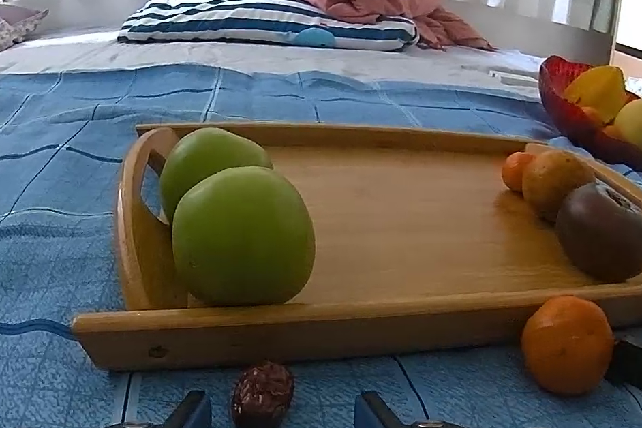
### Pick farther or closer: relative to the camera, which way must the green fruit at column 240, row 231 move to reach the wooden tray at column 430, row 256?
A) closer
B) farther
B)

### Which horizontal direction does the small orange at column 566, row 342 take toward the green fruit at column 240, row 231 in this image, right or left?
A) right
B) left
B)

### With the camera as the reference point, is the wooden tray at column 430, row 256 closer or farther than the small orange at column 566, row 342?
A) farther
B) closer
A)

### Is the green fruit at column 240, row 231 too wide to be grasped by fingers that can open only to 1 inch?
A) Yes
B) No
A)

